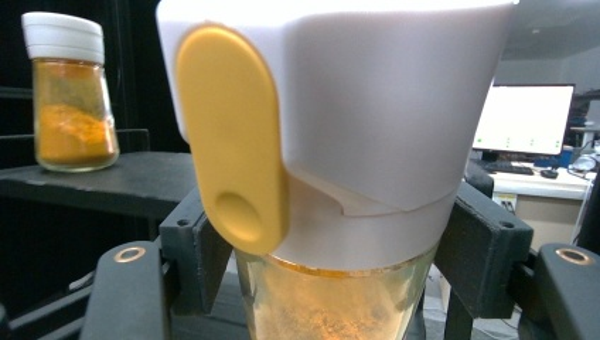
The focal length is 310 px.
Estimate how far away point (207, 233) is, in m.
0.077
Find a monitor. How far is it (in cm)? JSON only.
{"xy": [528, 106], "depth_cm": 154.9}
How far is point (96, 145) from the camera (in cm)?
26.7
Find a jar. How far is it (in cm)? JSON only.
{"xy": [333, 149], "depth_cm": 5.1}
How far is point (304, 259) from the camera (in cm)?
6.6
